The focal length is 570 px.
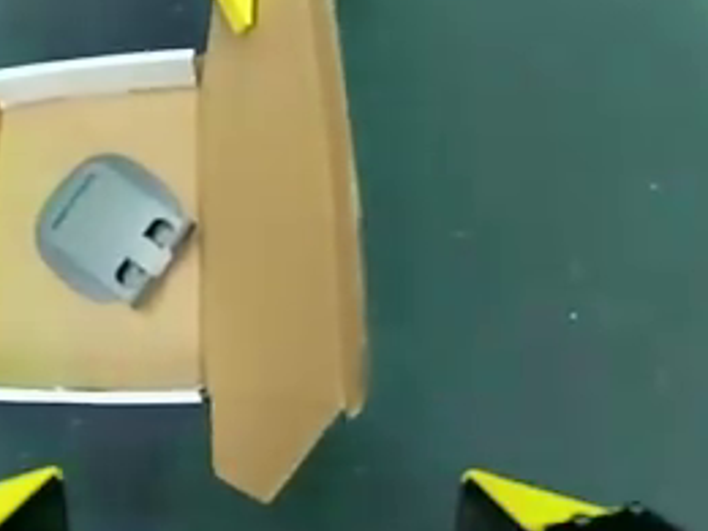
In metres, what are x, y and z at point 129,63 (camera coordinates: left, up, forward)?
(0.129, 0.120, 0.302)

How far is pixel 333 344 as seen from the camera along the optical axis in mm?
153

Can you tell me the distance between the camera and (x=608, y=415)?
35.6cm

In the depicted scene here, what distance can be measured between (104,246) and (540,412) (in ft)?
0.940

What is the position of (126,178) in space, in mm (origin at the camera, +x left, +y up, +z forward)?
(130, 51, 309)

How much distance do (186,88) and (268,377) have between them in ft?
0.721

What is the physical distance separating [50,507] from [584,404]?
1.122ft

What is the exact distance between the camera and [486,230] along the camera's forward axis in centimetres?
36.0

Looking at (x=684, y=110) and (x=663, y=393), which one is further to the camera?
(x=684, y=110)

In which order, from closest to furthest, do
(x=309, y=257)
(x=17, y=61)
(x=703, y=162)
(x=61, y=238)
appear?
(x=309, y=257) < (x=61, y=238) < (x=17, y=61) < (x=703, y=162)

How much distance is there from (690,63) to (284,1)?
404 mm

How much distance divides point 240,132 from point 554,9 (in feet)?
0.986

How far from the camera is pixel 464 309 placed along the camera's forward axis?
0.349 m

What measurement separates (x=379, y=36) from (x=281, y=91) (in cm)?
20.3

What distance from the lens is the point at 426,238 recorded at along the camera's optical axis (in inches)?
13.88

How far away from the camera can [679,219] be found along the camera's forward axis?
390 mm

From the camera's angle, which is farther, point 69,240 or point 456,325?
point 456,325

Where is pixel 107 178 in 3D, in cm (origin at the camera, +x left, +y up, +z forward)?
(14.2, 5.1, 30.6)

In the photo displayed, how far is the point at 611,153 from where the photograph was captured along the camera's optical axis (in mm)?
387

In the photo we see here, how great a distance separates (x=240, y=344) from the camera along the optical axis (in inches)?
9.34

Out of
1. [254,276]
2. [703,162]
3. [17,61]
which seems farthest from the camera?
[703,162]

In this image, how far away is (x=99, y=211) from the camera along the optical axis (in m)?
0.303

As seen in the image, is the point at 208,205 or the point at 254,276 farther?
the point at 208,205
